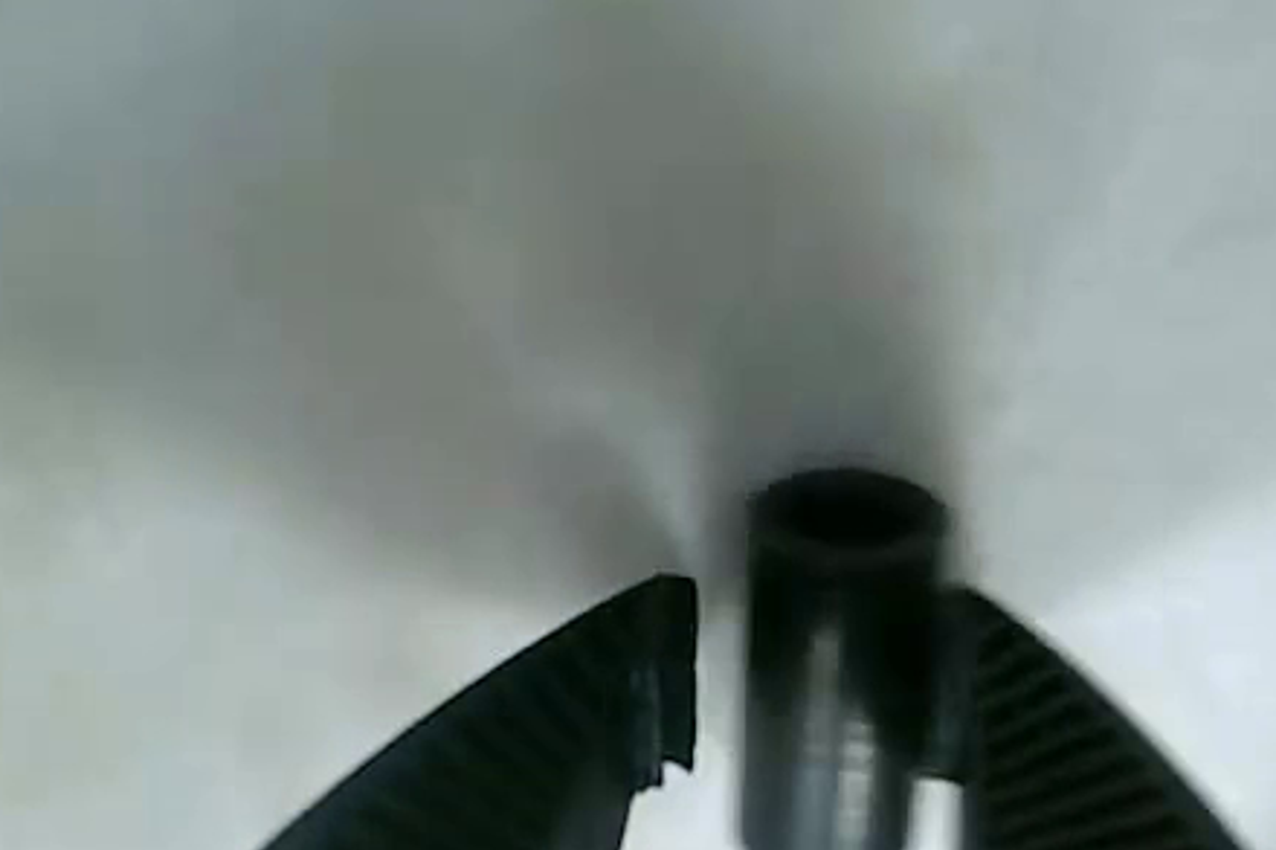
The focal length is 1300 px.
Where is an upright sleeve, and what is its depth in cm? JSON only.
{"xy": [839, 703], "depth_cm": 11.4}
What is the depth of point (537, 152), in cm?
10.4
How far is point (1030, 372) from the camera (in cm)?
11.6
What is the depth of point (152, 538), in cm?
11.5
